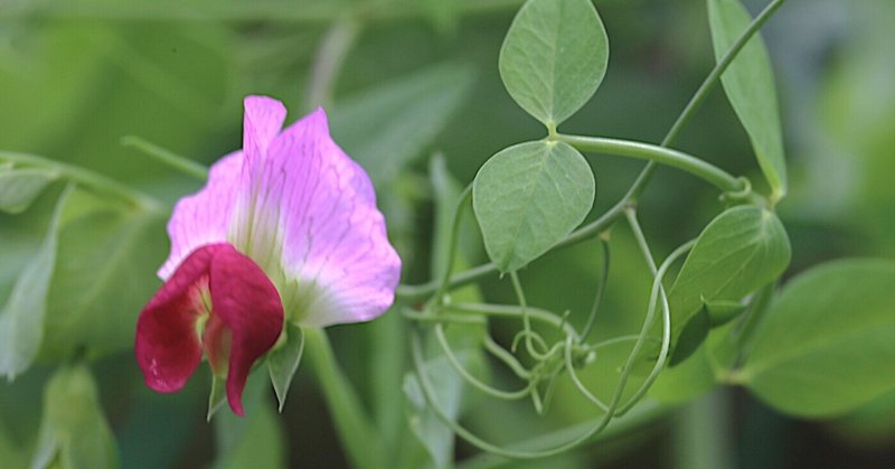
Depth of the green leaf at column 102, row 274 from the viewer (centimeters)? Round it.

26 cm

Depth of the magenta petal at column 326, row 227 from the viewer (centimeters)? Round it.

21 cm

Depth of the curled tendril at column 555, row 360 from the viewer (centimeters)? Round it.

23 cm

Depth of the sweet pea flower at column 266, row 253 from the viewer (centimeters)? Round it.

21 cm

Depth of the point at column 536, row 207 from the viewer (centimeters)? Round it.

20 cm

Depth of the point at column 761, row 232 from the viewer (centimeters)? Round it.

21 cm

